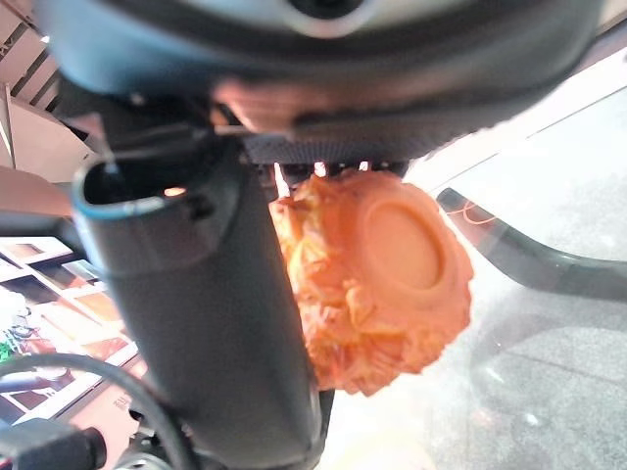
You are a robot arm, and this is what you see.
more remote of the spot at 334,249 and the spot at 227,306: the spot at 334,249
distance from camera to the spot at 327,417: 10.0 cm
farther item, the spot at 84,227 vs the spot at 432,230: the spot at 432,230
the spot at 180,193 depth value: 4.4 cm
range to the spot at 160,289: 4.9 cm
